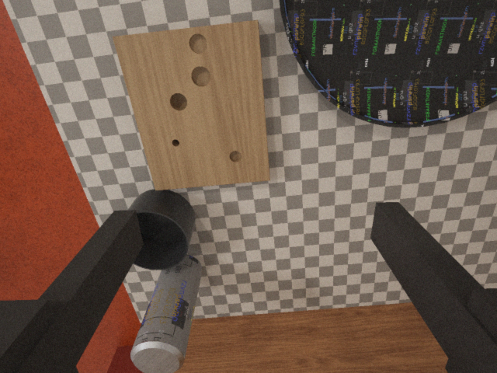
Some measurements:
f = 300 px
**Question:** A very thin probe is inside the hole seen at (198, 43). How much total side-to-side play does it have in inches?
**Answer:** 0.6

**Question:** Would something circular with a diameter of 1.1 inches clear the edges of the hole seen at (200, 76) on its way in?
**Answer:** no

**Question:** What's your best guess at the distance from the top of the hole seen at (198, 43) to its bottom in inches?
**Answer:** 0.2

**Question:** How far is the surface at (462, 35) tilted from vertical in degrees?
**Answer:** 90

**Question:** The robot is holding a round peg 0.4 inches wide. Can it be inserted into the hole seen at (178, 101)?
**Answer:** yes

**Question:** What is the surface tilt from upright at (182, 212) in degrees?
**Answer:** 1

